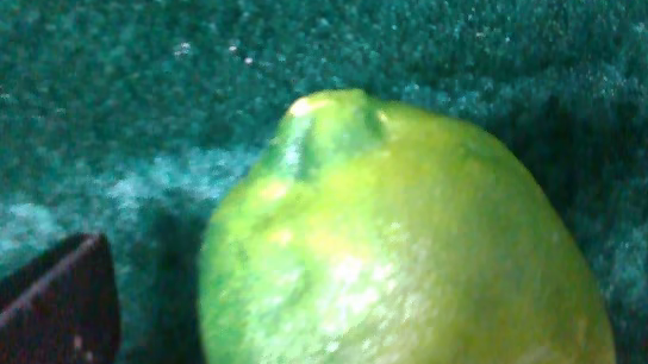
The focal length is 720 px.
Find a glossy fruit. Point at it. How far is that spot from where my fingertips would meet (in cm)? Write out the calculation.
Where the fingertips would meet: pixel (408, 278), depth ≈ 12.4 cm
Glossy fruit: pixel (387, 248), depth ≈ 9.5 cm
Forward = object depth − fingertip depth = 9.5 − 12.4 = -2.9 cm
Right of the fingertips ≈ -0.3 cm
Down from the fingertips ≈ -1.1 cm
Distance = √(forward² + right² + down²) = √((-2.9)² + (-0.3)² + (-1.1)²) = 3.1 cm
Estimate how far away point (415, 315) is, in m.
0.09
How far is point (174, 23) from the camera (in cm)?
13.7
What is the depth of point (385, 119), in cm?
10.9
